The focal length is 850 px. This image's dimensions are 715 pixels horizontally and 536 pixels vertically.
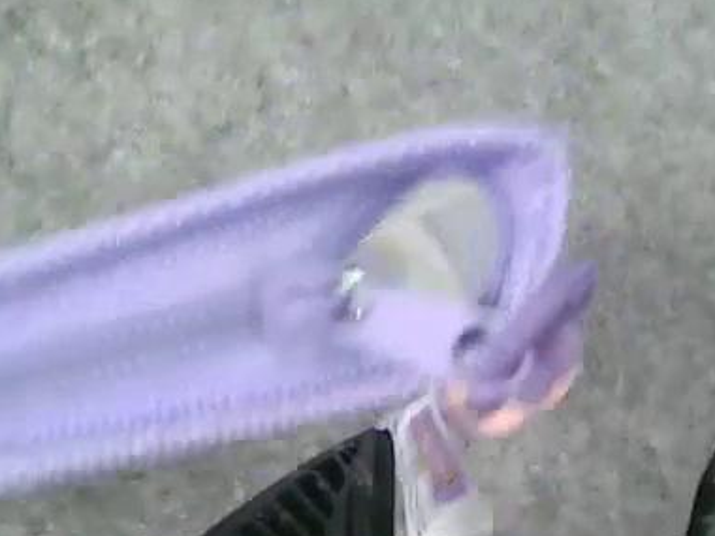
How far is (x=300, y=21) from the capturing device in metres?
0.325

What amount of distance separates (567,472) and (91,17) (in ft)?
0.764

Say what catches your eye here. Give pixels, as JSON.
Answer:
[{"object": "pouch", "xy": [187, 318]}, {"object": "tag", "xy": [437, 499]}]

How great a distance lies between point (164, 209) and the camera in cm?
30.5

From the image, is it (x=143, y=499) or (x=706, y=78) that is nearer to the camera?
(x=143, y=499)

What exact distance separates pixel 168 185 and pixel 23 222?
4.7cm

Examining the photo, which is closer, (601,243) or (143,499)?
(143,499)

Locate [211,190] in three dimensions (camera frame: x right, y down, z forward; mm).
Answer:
(-50, -27, 308)

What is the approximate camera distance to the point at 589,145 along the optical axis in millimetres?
326

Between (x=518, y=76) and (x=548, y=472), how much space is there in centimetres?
15.2

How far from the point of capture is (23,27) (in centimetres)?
31.5

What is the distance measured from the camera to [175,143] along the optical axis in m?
0.311

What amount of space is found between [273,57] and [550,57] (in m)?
0.106

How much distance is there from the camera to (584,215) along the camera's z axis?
0.319m

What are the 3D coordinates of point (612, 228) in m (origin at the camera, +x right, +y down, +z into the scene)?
(0.098, -0.016, 0.319)

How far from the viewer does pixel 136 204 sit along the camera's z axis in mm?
305

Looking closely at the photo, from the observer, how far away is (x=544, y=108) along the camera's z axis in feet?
1.073
